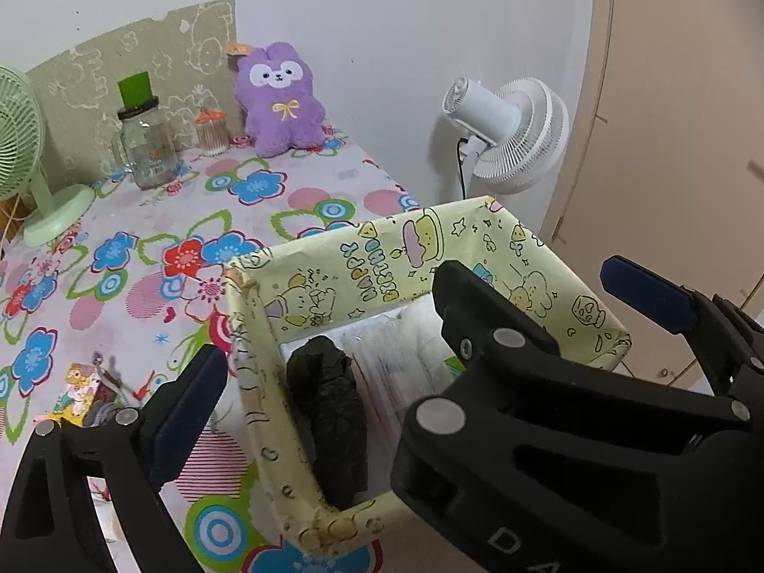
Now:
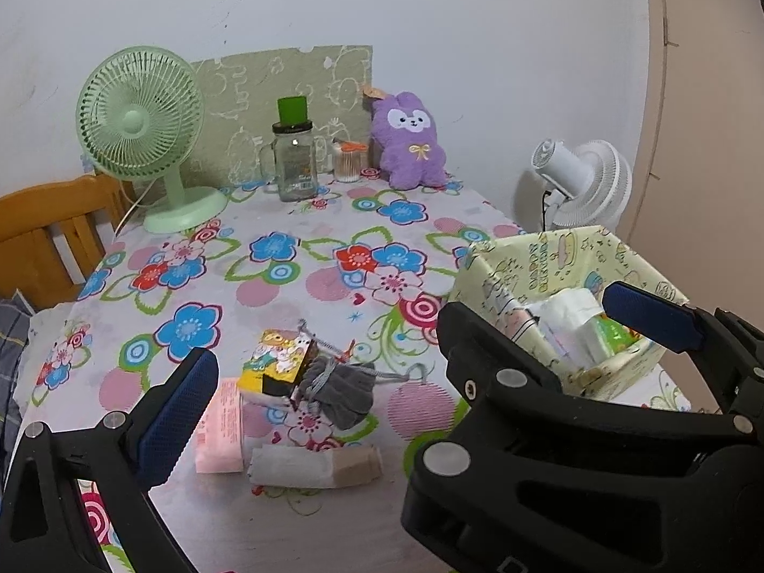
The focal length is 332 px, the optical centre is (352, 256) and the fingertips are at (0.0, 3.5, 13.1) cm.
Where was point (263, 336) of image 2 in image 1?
[68, 372]
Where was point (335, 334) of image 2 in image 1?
[137, 363]
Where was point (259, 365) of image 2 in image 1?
[59, 407]
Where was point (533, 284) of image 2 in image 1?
[367, 295]
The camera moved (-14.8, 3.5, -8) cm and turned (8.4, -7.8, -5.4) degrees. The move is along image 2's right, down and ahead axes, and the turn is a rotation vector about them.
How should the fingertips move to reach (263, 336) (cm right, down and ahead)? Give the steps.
Match in image 1: (68, 372)
Lens distortion: too large to triangulate
Depth ≈ 29.4 cm
Right of the camera ≈ -8.2 cm
Down from the camera ≈ 7.4 cm
From the fingertips = (right, down, depth) − fingertips = (-8.2, 7.4, 29.4) − (0.0, 3.5, 13.1) = (-8.2, 3.9, 16.3) cm
Between the fingers? no
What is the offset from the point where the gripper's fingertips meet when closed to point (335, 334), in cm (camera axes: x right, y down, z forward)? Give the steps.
Match in image 1: (137, 363)
Lens distortion: too large to triangulate
Depth ≈ 32.5 cm
Right of the camera ≈ -1.7 cm
Down from the camera ≈ 7.8 cm
From the fingertips = (right, down, depth) − fingertips = (-1.7, 7.8, 32.5) − (0.0, 3.5, 13.1) = (-1.7, 4.3, 19.4) cm
Between the fingers? no
